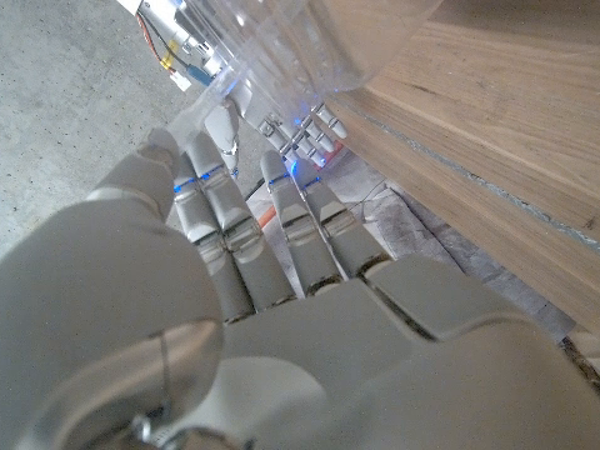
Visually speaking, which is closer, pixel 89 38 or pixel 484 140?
pixel 484 140

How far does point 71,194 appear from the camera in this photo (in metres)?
0.730

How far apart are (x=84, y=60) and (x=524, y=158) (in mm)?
812

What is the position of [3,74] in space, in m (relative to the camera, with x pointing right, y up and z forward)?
(-0.629, 0.293, 0.543)

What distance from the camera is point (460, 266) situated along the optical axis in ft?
1.875

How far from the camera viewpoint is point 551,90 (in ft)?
0.621

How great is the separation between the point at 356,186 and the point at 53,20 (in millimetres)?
757

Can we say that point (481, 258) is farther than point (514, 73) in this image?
Yes

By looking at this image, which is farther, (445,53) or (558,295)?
(558,295)

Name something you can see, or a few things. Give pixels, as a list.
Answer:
- beaker (294, 50)

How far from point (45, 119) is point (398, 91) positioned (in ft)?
2.536

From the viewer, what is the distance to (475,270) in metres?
0.557

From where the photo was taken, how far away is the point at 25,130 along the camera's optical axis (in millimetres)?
608

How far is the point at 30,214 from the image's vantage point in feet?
2.315

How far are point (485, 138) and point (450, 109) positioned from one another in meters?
0.040

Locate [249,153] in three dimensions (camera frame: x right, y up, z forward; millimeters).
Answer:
(-174, 221, 932)

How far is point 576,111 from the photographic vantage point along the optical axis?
7.39 inches

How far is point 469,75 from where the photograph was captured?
23.3cm
